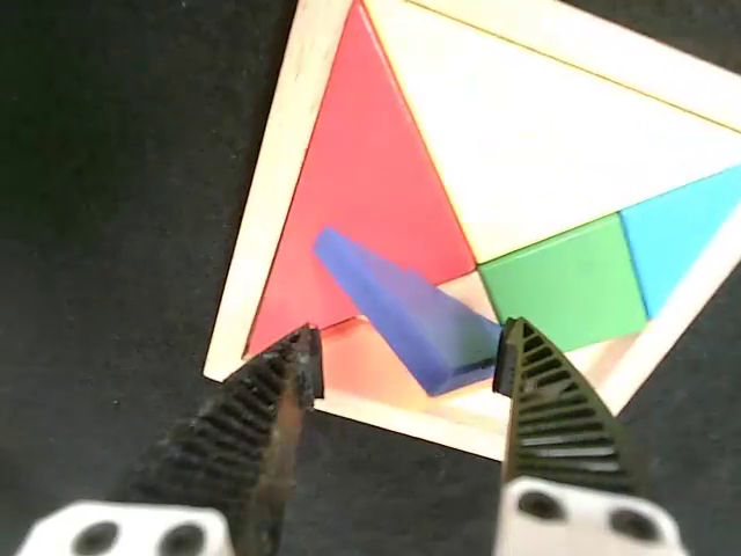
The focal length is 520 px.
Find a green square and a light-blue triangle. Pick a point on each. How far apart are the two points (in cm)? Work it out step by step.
Green square: at (572, 283), depth ≈ 14.4 cm
Light-blue triangle: at (669, 228), depth ≈ 13.8 cm
Difference across the image ≈ 2.7 cm
Depth difference = 14.4 - 13.8 = 0.6 cm
Total distance = √(difference across the image² + depth difference²) = √(2.7² + 0.6²) = 2.8 cm
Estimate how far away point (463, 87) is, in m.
0.12
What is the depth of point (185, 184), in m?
0.14
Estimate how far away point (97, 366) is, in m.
0.16
